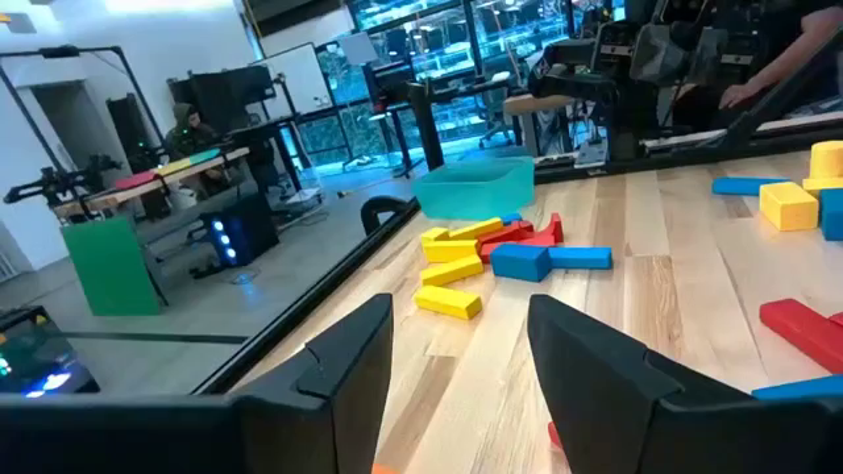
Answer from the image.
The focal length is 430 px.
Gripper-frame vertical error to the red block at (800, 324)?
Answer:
9.9 centimetres down.
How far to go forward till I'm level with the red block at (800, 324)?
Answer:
16.0 centimetres.
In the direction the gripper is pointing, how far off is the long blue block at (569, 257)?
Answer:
33.7 centimetres.
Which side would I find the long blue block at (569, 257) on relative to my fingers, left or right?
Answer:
Right.
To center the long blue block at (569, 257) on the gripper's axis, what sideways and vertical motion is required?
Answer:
14.7 centimetres right, 12.1 centimetres down.
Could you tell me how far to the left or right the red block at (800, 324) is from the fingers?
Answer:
24.9 centimetres right.
